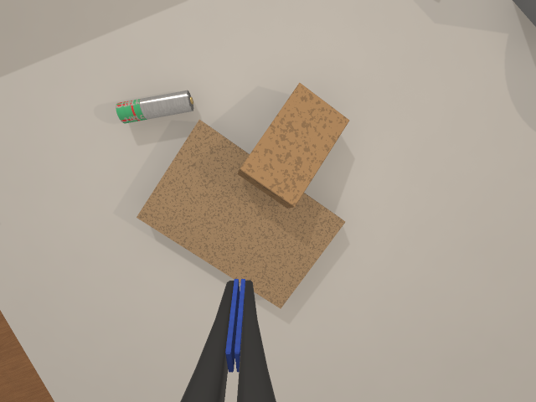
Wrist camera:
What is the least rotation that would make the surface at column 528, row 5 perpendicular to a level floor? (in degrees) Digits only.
0
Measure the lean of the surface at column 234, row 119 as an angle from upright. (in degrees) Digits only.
90
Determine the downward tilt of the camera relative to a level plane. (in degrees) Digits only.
81
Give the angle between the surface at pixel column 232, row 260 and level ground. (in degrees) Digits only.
0
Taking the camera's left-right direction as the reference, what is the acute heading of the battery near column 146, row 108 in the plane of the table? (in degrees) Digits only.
10
